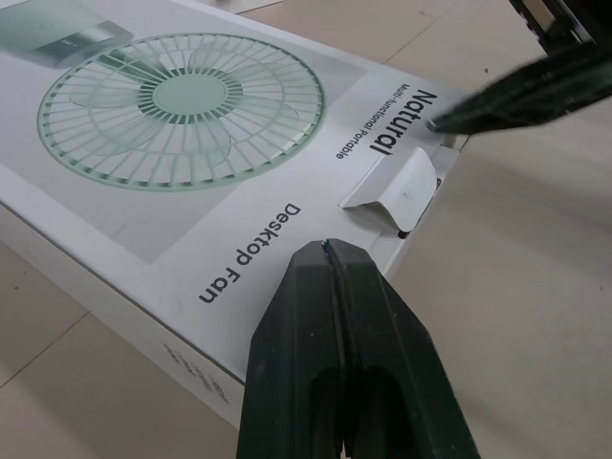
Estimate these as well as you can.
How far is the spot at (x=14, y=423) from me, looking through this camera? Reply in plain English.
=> I'd say 5.6 inches.
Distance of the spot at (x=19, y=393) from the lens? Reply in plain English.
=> Maybe 5.8 inches.
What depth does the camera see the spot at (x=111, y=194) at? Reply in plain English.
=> I'd say 4.5 inches.
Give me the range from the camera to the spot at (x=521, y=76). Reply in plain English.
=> Estimated at 5.0 inches.
